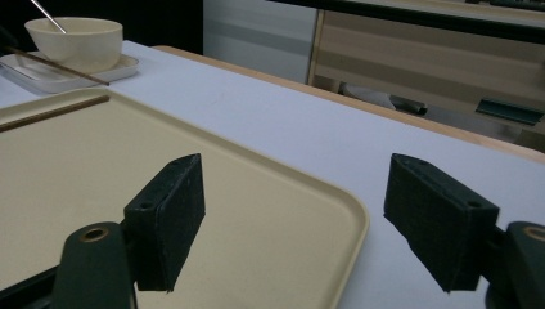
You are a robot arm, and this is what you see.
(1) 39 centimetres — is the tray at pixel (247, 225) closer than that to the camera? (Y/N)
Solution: Y
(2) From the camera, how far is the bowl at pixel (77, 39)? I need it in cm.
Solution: 37.3 centimetres
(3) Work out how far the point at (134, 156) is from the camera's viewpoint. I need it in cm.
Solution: 26.5 centimetres
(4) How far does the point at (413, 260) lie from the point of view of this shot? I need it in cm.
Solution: 19.7 centimetres
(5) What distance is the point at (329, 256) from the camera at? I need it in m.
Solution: 0.191 metres
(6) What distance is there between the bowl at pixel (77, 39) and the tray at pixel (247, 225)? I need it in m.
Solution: 0.361 metres
